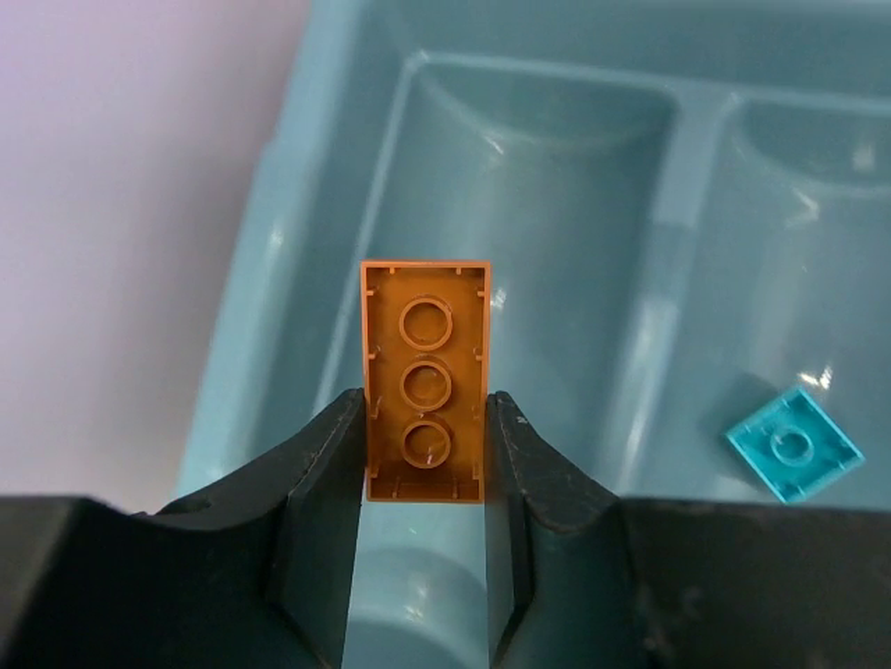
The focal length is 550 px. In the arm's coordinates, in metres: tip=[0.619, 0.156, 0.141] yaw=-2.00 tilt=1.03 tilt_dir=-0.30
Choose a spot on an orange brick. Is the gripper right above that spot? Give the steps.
Orange brick: at (425, 310)
Where the gripper would land: (419, 405)
Gap right in the image: about 0.004 m
Gap up in the image: about 0.024 m
Image right, in the arm's axes = (cos(yaw), sin(yaw)) = (cos(-2.00), sin(-2.00)) = (-0.416, -0.909)
Image up, in the arm's axes = (-sin(yaw), cos(yaw)) = (0.909, -0.416)
Move = gap right * image right + gap up * image up = 0.004 * (-0.416, -0.909) + 0.024 * (0.909, -0.416) = (0.020, -0.014) m
Target = tip + move = (0.619, 0.156) + (0.020, -0.014) = (0.639, 0.142) m
Distance to move = sqrt(0.020^2 + (-0.014)^2) = 0.024 m
Lined up (within 0.02 m)? 0.024 >= 0.02, so no
